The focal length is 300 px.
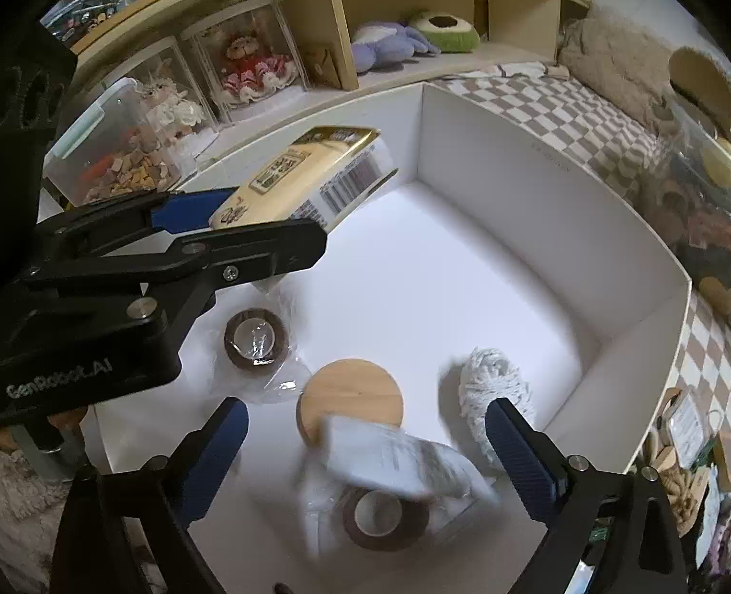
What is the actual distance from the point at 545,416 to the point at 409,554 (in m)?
0.140

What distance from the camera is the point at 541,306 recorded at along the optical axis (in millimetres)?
222

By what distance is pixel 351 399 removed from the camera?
0.595 ft

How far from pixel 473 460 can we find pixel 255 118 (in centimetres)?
52.9

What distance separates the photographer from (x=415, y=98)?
0.215 meters

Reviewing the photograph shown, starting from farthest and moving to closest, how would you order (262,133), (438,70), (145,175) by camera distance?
(438,70), (262,133), (145,175)

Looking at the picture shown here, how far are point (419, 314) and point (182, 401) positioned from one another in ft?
0.691

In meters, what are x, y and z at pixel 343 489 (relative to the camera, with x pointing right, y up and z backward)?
(-0.015, -0.126, -0.165)

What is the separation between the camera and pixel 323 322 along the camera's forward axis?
0.750ft

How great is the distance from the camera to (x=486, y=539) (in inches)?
3.89

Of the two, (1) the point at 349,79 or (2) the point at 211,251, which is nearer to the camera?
(2) the point at 211,251

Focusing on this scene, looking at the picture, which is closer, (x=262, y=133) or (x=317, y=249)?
(x=317, y=249)

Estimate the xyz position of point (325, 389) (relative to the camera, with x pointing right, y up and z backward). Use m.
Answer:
(-0.027, -0.060, -0.187)

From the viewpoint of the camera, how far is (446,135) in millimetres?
230

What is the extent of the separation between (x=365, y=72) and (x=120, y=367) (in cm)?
59.1

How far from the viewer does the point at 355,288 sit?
242mm

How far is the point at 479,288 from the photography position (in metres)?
0.235

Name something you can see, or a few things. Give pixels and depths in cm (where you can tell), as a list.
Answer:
- box (629, 256)
- white label (385, 486)
- round wooden lid (351, 395): 18.2 cm
